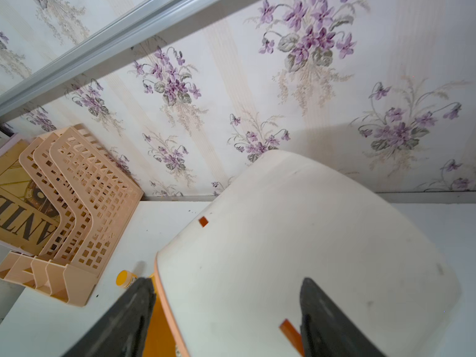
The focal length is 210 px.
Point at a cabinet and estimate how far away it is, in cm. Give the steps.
Pixel: (306, 226)
Edge pixels: (157, 253), (440, 253)
Size in pixels = 440 - 157 = 283 px
Physical size ≈ 22.1 cm
Distance = focal length * physical size / size in pixels = 210 * 22.1 / 283 = 16.4 cm
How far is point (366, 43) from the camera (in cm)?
25.2
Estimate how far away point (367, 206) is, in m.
0.15
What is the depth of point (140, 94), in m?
0.41
